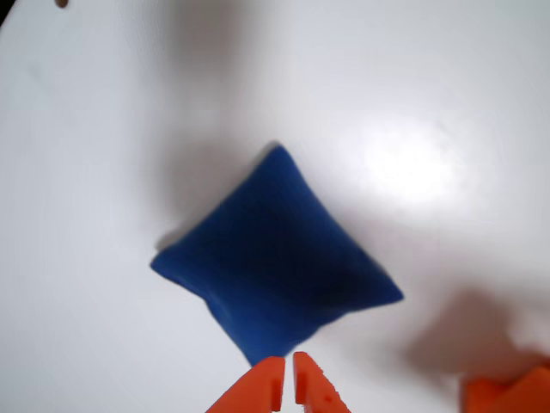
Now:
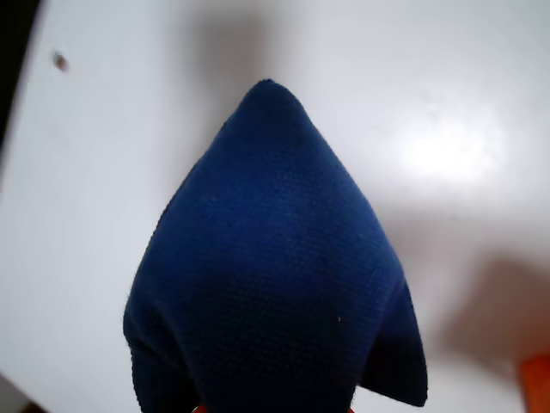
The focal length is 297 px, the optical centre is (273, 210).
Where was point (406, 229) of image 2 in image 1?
[395, 250]
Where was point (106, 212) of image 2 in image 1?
[78, 175]
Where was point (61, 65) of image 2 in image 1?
[63, 4]
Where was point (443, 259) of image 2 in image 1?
[421, 283]
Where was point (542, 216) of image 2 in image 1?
[513, 260]
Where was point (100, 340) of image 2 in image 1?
[43, 310]
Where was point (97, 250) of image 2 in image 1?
[59, 215]
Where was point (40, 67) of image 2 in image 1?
[36, 1]
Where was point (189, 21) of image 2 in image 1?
out of view
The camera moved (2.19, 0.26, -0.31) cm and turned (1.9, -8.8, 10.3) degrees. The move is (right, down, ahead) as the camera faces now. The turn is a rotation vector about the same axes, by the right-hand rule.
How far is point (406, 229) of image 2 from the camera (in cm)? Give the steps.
Match in image 1: (395, 250)
Lens distortion: small
Without the rotation = (395, 250) rotated by (-1.9, 8.8, -10.3) degrees = (460, 235)
Shift in x = 460 - 406 = 54 px
Pixels from centre = 460 - 273 = 187 px
Depth = (focal length × move right - pixels from centre × move ahead) / shift = (297 × 2.19 - 187 × (-0.31)) / 54 = (650.43 - (-57.97)) / 54 = 708.4 / 54 = 13.1 cm
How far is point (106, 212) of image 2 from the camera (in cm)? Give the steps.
Match in image 1: (78, 175)
Lens distortion: small
Without the rotation = (78, 175) rotated by (-1.9, 8.8, -10.3) degrees = (136, 216)
Shift in x = 136 - 106 = 30 px
Pixels from centre = 136 - 273 = -137 px
Depth = (focal length × move right - pixels from centre × move ahead) / shift = (297 × 2.19 - (-137) × (-0.31)) / 30 = (650.43 - 42.47) / 30 = 607.96 / 30 = 20.3 cm
